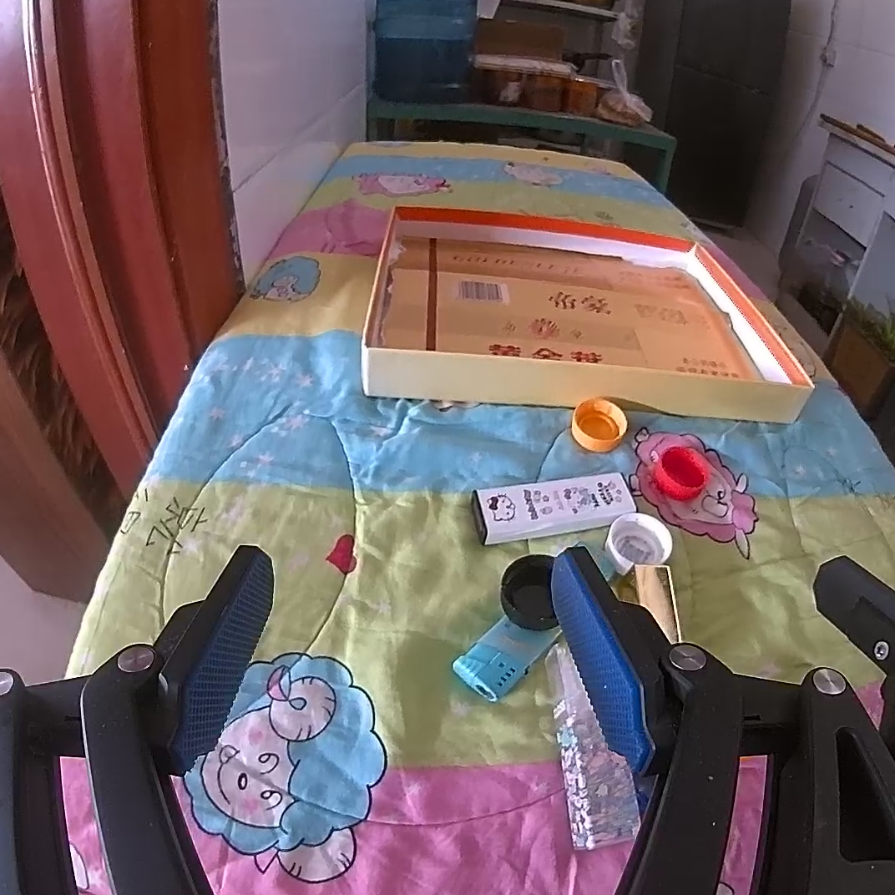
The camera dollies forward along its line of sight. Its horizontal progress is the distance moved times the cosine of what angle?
About 46°

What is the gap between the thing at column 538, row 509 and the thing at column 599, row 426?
About 0.03 m

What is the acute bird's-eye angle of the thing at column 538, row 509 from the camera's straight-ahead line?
About 74°

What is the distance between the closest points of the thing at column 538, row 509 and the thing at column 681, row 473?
About 0.02 m

